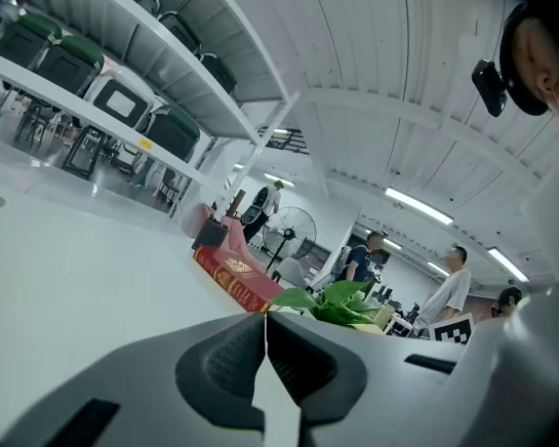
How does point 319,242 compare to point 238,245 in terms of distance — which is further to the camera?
point 319,242

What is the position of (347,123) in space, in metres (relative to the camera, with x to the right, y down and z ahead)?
(1.073, -1.565, 2.151)

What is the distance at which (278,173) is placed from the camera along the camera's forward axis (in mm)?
5202

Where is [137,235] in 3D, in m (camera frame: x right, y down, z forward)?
(-0.389, 0.027, 0.330)

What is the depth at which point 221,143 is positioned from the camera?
1.293 metres

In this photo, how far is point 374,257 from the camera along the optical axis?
17.593 feet

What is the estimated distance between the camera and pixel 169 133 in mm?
636

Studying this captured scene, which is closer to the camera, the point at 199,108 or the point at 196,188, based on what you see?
the point at 199,108

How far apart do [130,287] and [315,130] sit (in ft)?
9.975

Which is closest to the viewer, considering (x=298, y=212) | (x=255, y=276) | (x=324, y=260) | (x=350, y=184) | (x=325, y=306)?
(x=325, y=306)

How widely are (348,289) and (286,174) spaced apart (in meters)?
5.188

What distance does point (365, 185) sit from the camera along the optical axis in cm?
328.2

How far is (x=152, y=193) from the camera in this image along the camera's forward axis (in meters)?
3.079

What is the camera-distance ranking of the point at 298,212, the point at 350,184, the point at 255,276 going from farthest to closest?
the point at 350,184
the point at 298,212
the point at 255,276

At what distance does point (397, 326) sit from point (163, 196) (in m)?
6.664

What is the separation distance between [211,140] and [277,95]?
70.2cm

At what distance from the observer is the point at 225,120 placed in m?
0.903

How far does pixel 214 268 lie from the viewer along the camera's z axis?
14.84 inches

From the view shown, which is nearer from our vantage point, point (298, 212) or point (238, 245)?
point (238, 245)

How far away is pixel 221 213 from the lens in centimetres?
100.4

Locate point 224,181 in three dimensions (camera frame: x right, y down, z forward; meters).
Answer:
(-0.532, -0.411, 1.436)

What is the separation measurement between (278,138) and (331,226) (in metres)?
3.344

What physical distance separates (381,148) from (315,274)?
339.9cm
